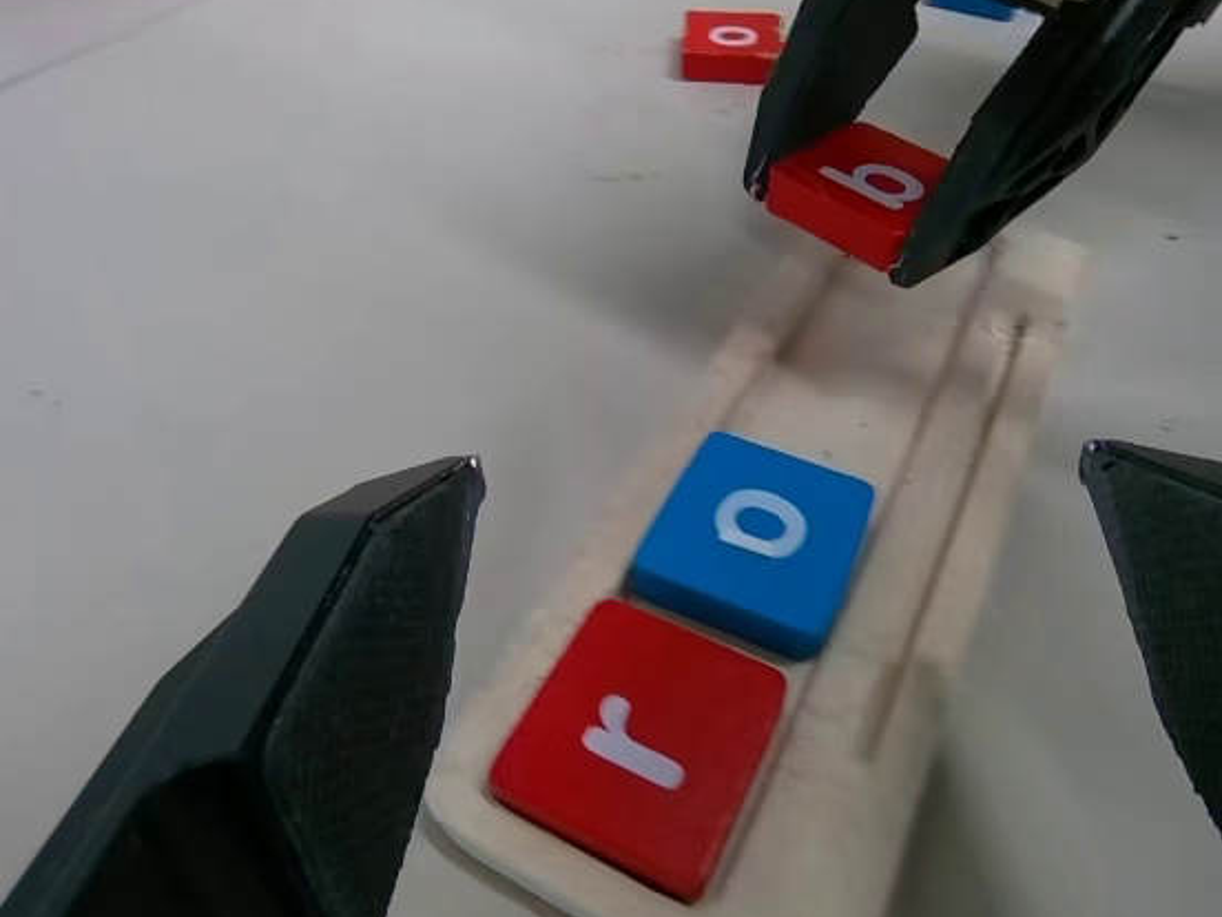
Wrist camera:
Please work out how wide the blue block @ column 749, row 548 is. A rough figure will do.
29mm
How wide is the red block @ column 636, row 747, for grasping purposes? A rough figure will do.
28mm
Find which of the blue block @ column 749, row 548 and the red block @ column 636, row 747 lies farther from the camera.
The blue block
